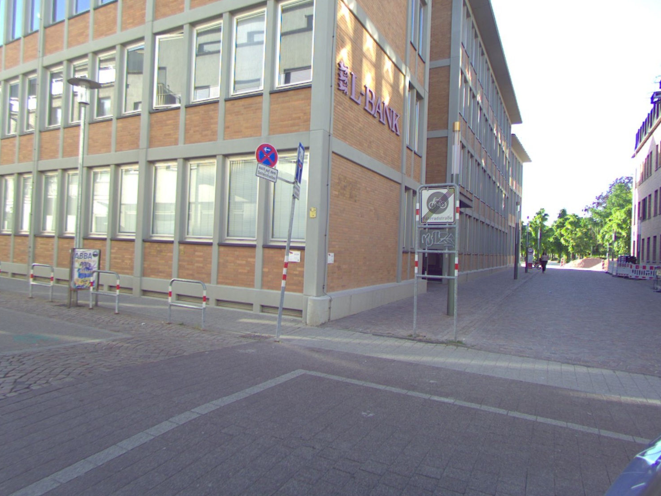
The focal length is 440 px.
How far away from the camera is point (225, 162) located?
1004 cm

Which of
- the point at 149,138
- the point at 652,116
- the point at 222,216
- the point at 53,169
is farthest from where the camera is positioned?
the point at 652,116

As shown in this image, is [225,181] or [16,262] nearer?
[225,181]

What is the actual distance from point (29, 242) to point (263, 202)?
905cm

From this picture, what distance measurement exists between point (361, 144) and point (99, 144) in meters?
7.39

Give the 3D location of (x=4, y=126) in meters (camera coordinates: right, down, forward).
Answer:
(-11.44, -4.09, 14.57)

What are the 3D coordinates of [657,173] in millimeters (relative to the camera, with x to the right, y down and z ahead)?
(28525, -6308, 41111)

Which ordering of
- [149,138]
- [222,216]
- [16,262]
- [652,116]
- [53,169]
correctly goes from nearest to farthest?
[222,216], [149,138], [53,169], [16,262], [652,116]

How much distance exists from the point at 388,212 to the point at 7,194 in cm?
1310

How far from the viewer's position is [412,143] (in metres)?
14.7

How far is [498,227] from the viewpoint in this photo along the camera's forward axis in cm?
3479

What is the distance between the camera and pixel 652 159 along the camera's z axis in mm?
43699

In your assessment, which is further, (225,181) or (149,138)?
(149,138)

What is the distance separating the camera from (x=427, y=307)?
38.4 ft

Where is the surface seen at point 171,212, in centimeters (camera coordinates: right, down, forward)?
(-399, -87, 1080)

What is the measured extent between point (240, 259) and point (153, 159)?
3.70 m

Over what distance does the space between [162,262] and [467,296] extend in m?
9.74

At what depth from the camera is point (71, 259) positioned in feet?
29.9

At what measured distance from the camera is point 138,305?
9.75 m

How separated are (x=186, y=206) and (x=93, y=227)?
3.64 meters

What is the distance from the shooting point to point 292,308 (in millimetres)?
9187

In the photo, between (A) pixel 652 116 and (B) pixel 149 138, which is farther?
(A) pixel 652 116

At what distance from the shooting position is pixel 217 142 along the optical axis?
10.0 metres
